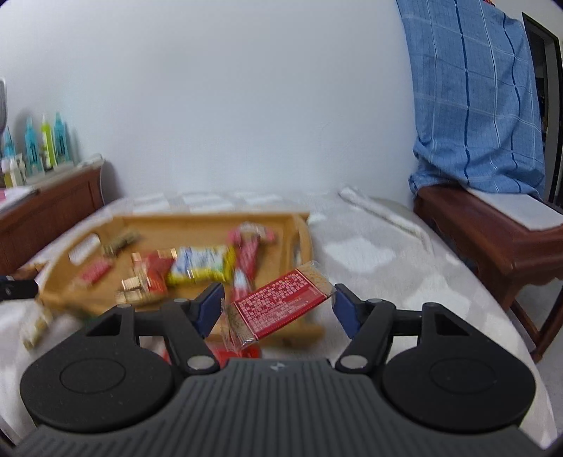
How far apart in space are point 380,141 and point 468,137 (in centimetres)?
25.4

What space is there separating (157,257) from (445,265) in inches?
15.48

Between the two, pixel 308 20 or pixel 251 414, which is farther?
pixel 308 20

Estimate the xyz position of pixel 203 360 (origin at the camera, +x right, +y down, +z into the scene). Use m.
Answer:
(-0.019, 0.034, 0.058)

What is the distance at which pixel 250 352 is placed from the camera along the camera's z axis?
201mm

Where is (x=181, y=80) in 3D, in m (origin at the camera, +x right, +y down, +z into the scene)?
(-0.276, -0.405, 0.618)

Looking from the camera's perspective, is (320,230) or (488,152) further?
(488,152)

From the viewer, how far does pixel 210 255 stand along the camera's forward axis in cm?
32.4

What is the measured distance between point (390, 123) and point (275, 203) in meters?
0.38

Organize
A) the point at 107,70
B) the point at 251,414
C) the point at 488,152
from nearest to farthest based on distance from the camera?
the point at 251,414 → the point at 488,152 → the point at 107,70

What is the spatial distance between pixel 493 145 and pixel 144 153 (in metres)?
1.01

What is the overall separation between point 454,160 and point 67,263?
807mm

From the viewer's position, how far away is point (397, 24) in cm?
49.8

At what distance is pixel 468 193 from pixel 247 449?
0.69m

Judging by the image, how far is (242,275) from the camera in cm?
27.8

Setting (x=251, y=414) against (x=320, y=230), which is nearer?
(x=251, y=414)

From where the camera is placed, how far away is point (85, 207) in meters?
0.62

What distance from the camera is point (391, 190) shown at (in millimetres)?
700

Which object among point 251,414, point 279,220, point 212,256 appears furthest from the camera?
point 279,220

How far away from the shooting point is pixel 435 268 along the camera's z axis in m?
0.32

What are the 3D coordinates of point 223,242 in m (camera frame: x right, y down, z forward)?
(-0.083, 0.025, 0.382)

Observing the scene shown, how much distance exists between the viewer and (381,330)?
7.3cm

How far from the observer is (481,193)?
19.91 inches
